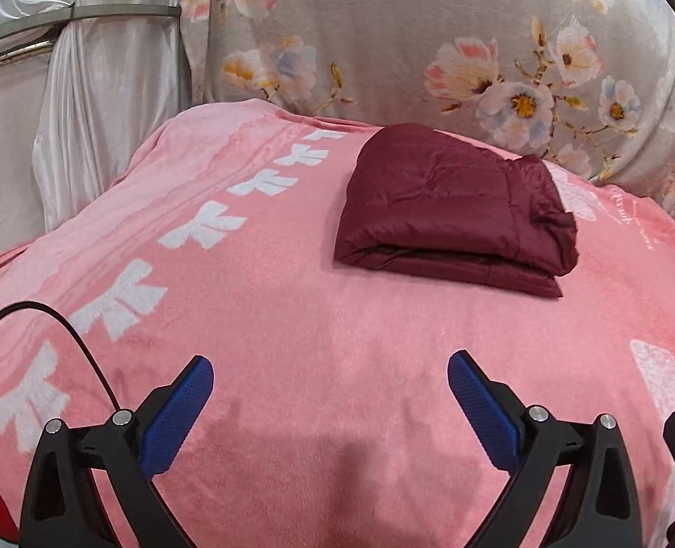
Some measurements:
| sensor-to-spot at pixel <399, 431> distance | 15.2 cm. |
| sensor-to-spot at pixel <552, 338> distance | 20.1 cm. |
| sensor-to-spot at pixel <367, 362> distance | 19.4 cm. |
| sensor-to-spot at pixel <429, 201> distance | 25.5 cm. |
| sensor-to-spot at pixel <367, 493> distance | 12.0 cm. |
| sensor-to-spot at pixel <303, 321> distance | 22.3 cm. |
